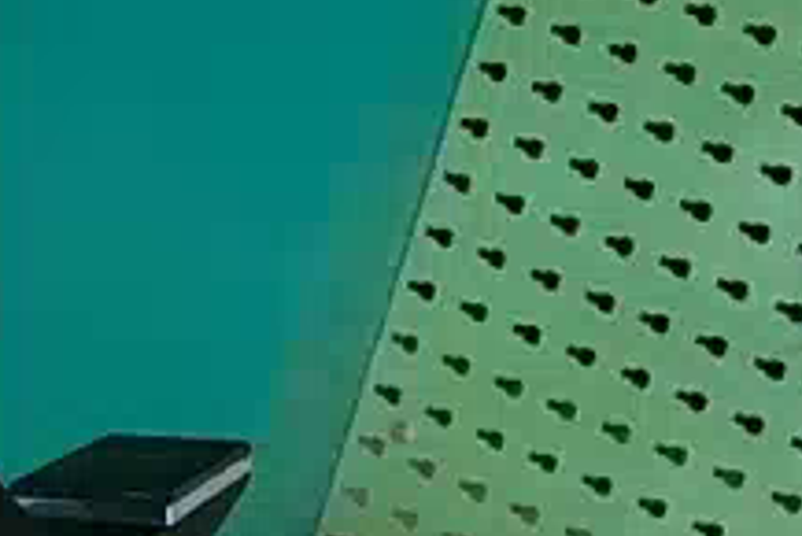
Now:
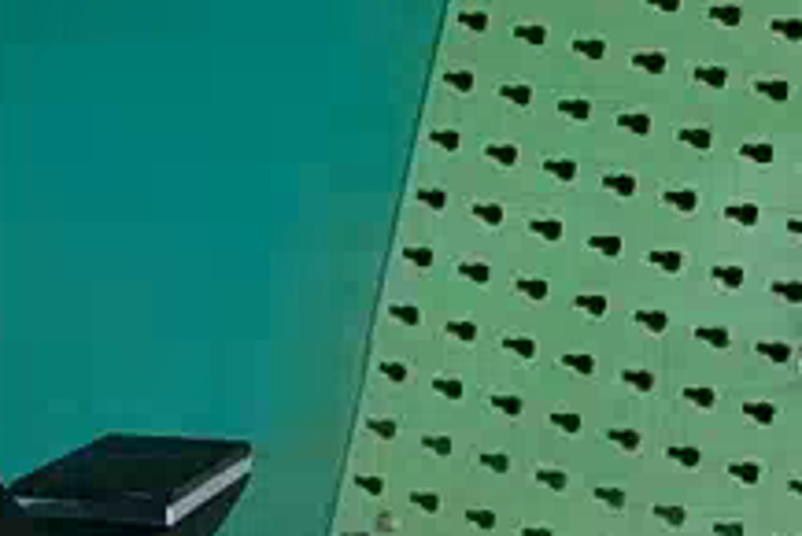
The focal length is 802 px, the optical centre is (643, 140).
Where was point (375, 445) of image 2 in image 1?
[397, 358]
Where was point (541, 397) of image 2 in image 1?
[560, 329]
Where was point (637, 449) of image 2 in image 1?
[647, 389]
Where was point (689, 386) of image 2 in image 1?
[703, 334]
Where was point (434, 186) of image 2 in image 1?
[477, 116]
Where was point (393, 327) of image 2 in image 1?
[427, 246]
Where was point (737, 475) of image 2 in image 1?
[741, 425]
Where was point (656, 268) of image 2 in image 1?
[686, 216]
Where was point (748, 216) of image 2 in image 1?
[782, 176]
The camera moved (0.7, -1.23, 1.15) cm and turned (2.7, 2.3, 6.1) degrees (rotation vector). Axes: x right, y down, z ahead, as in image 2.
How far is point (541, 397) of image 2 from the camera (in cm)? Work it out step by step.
Match in image 1: (560, 329)
Lens distortion: small
Corrected for the turn = (560, 329) rotated by (-2.7, -2.3, -6.1) degrees = (549, 380)
Shift in y = 380 - 397 = -17 px
Pixels from centre = 380 - 140 = 240 px
Depth = (focal length * move down - pixels from centre * move ahead) / shift = (802 * (-1.23) - 240 * 1.15) / (-17) = (-986.46 - 276) / (-17) = -1262.46 / (-17) = 74.3 cm
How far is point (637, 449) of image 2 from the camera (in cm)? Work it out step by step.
Match in image 1: (647, 389)
Lens distortion: small
Corrected for the turn = (647, 389) rotated by (-2.7, -2.3, -6.1) degrees = (644, 431)
Shift in y = 431 - 449 = -18 px
Pixels from centre = 431 - 140 = 291 px
Depth = (focal length * move down - pixels from centre * move ahead) / shift = (802 * (-1.23) - 291 * 1.15) / (-18) = (-986.46 - 334.65) / (-18) = -1321.11 / (-18) = 73.4 cm
